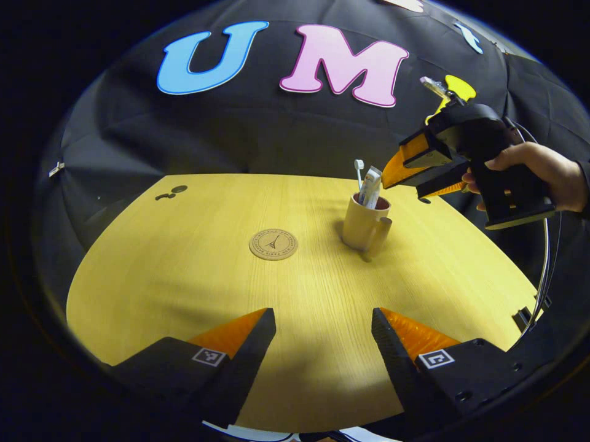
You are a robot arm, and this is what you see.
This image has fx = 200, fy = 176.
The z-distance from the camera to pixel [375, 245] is 12.4 inches.
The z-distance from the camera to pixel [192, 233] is 14.5 inches.
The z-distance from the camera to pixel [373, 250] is 12.6 inches.
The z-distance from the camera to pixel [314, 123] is 20.5 inches.
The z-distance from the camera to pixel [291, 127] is 20.9 inches.
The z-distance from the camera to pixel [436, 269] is 12.3 inches.
